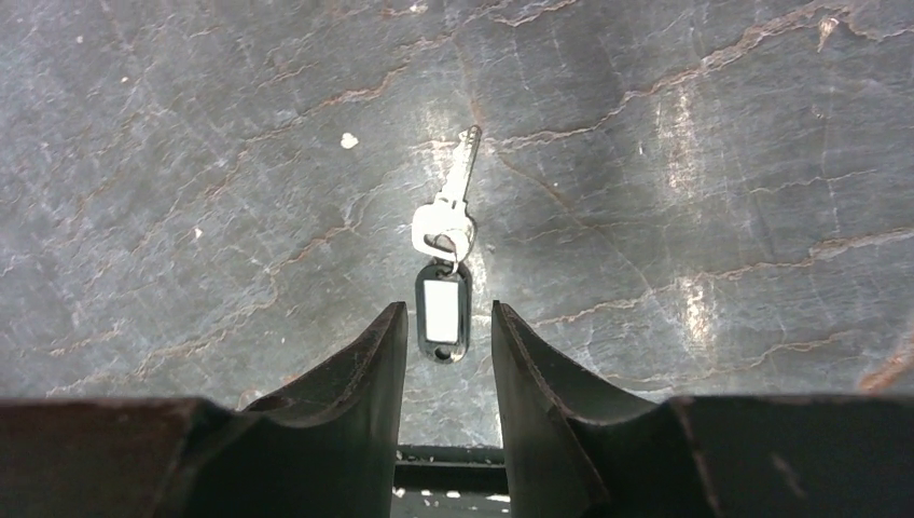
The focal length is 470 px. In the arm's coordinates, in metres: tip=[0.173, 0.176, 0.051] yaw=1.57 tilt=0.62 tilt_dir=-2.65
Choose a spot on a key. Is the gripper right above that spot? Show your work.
Key: pixel (442, 220)
Going straight down, the gripper lands at: (483, 269)
Gap right in the picture: about -0.016 m
Gap up in the picture: about 0.020 m
Picture right, in the arm's axes = (cos(yaw), sin(yaw)) = (cos(1.57), sin(1.57)) = (0.001, 1.000)
Picture up, in the arm's axes = (-sin(yaw), cos(yaw)) = (-1.000, 0.001)
Move = gap right * picture right + gap up * picture up = -0.016 * (0.001, 1.000) + 0.020 * (-1.000, 0.001) = (-0.020, -0.016) m
Target = tip + move = (0.173, 0.176) + (-0.020, -0.016) = (0.153, 0.160) m
Distance to move = sqrt((-0.020)^2 + (-0.016)^2) = 0.026 m
Lined up (within 0.02 m)? 0.026 >= 0.02, so no
